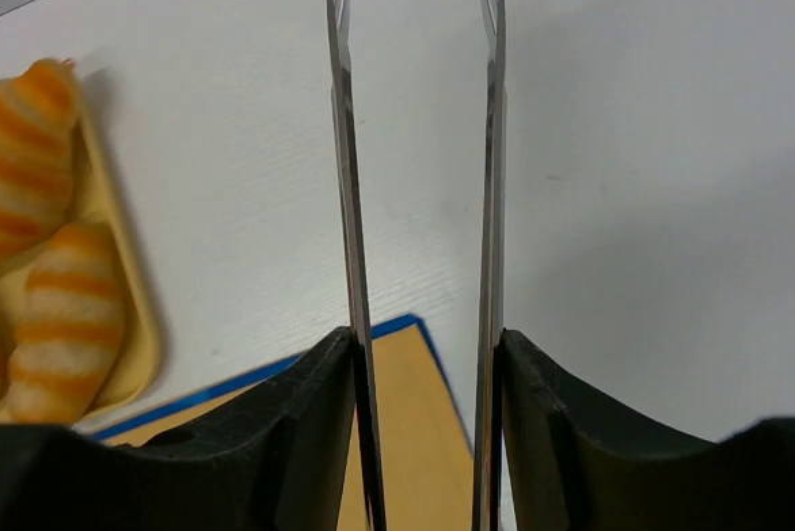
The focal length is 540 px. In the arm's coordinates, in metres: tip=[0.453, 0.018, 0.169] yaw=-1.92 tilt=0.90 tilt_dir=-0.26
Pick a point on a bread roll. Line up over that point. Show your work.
Bread roll: pixel (40, 102)
Going straight down, the gripper lands at: (461, 310)
Offset right in the image ≈ -0.244 m
Offset up in the image ≈ 0.124 m
Image right, in the arm's axes = (cos(yaw), sin(yaw)) = (cos(-1.92), sin(-1.92)) = (-0.342, -0.940)
Image up, in the arm's axes = (-sin(yaw), cos(yaw)) = (0.940, -0.342)
Move = offset right × image right + offset up × image up = -0.244 × (-0.342, -0.940) + 0.124 × (0.940, -0.342) = (0.200, 0.187) m
New position = tip + move = (0.453, 0.018) + (0.200, 0.187) = (0.653, 0.205) m
Length of the move = √(0.200² + 0.187²) = 0.274 m
Lined up already (within 0.02 m)? 0.274 ≥ 0.02, so no
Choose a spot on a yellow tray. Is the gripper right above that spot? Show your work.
Yellow tray: pixel (97, 201)
Going straight down, the gripper lands at: (461, 310)
Offset right in the image ≈ -0.235 m
Offset up in the image ≈ 0.071 m
Image right, in the arm's axes = (cos(yaw), sin(yaw)) = (cos(-1.92), sin(-1.92)) = (-0.342, -0.940)
Image up, in the arm's axes = (-sin(yaw), cos(yaw)) = (0.940, -0.342)
Move = offset right × image right + offset up × image up = -0.235 × (-0.342, -0.940) + 0.071 × (0.940, -0.342) = (0.147, 0.197) m
New position = tip + move = (0.453, 0.018) + (0.147, 0.197) = (0.600, 0.215) m
Length of the move = √(0.147² + 0.197²) = 0.246 m
Lined up (within 0.02 m)? 0.246 ≥ 0.02, so no
